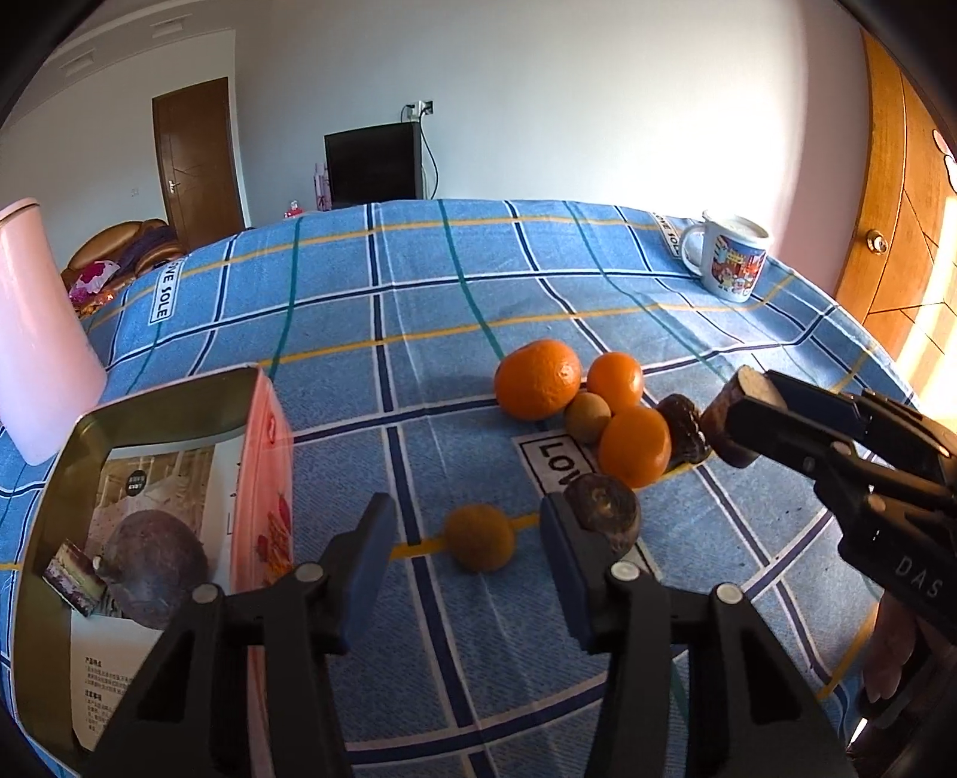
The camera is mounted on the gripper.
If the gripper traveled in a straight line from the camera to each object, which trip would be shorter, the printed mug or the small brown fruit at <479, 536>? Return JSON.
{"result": "the small brown fruit"}
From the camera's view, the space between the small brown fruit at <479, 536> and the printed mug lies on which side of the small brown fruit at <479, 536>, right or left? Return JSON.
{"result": "right"}
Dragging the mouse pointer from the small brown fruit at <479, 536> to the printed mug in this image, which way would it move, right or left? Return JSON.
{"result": "right"}
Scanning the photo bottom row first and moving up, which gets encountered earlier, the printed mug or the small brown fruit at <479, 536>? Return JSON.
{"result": "the small brown fruit"}
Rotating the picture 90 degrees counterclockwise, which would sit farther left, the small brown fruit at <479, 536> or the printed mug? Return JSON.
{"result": "the printed mug"}
